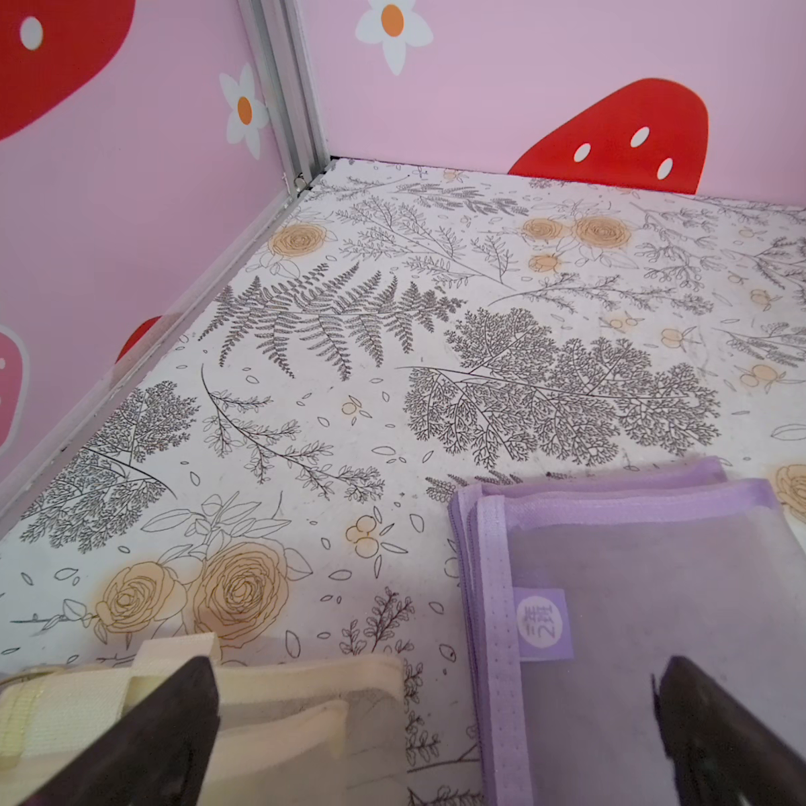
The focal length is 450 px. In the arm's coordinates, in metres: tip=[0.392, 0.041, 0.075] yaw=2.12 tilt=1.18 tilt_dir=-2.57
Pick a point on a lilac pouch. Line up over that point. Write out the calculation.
Lilac pouch: at (614, 577)
Going straight down, the gripper lands at: (455, 728)
Offset right in the picture ≈ 0.061 m
Offset up in the picture ≈ 0.044 m
Picture right, in the arm's axes = (cos(yaw), sin(yaw)) = (cos(2.12), sin(2.12)) = (-0.522, 0.853)
Picture up, in the arm's axes = (-sin(yaw), cos(yaw)) = (-0.853, -0.522)
Move = offset right × picture right + offset up × picture up = 0.061 × (-0.522, 0.853) + 0.044 × (-0.853, -0.522) = (-0.069, 0.029) m
New position = tip + move = (0.392, 0.041) + (-0.069, 0.029) = (0.323, 0.070) m
Distance to move = √((-0.069)² + 0.029²) = 0.075 m
Lined up already (within 0.02 m)? 0.075 ≥ 0.02, so no
